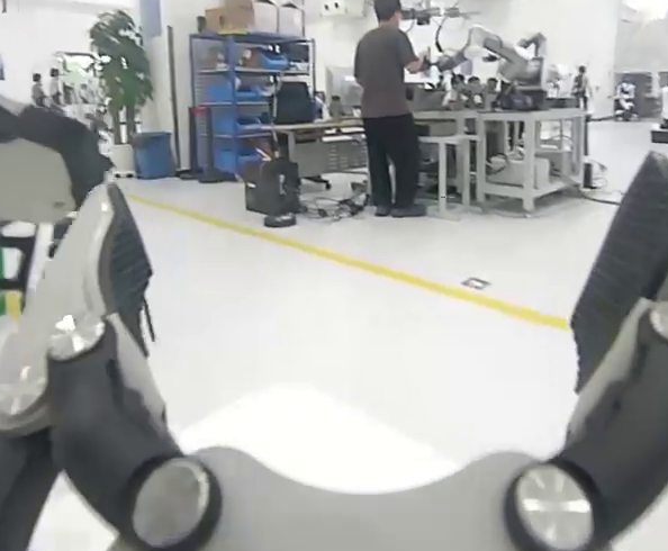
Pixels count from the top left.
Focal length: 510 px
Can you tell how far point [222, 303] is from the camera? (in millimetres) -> 2551 millimetres
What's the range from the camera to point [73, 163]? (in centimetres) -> 21.0 centimetres
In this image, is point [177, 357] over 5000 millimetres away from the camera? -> No
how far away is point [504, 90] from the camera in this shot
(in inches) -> 145.5 inches
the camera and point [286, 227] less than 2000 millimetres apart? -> No
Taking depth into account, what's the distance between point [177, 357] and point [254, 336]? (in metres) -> 0.310 metres
